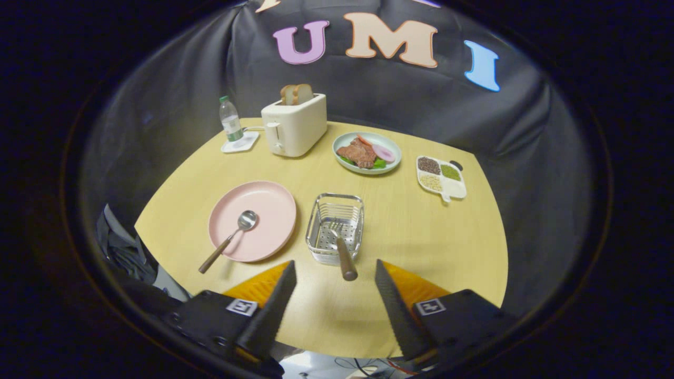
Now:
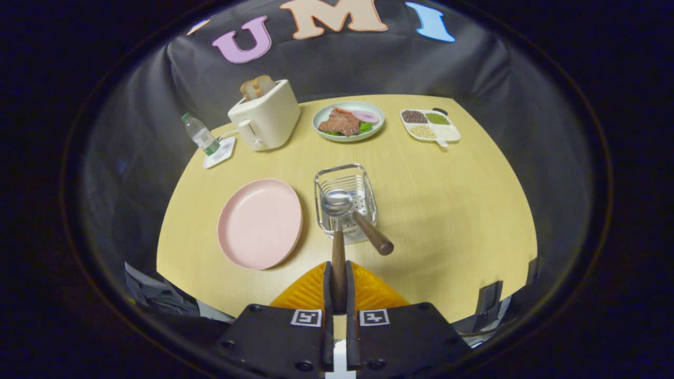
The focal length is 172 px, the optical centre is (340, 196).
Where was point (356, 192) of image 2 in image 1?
[349, 222]
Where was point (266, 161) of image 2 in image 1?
[279, 166]
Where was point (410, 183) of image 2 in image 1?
[401, 227]
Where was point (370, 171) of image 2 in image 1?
[369, 206]
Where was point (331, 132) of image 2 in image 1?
[347, 160]
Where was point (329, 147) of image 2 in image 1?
[340, 172]
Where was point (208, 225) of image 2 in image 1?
[203, 205]
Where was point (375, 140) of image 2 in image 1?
[384, 178]
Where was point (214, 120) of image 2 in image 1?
[247, 110]
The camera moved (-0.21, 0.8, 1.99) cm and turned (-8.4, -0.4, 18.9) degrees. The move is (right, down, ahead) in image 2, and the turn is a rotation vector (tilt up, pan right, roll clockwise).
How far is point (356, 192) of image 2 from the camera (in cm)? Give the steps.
Same point in image 1: (349, 222)
Lens distortion: small
With the camera's turn undone = (349, 222) rotated by (8.4, 0.4, -18.9) degrees = (354, 193)
Disparity in x = 354 − 356 = -2 px, too small to triangulate
Depth by eye ≈ 33.0 cm
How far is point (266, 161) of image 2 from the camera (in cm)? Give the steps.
Same point in image 1: (279, 166)
Lens distortion: too large to triangulate
Depth by eye ≈ 43.8 cm
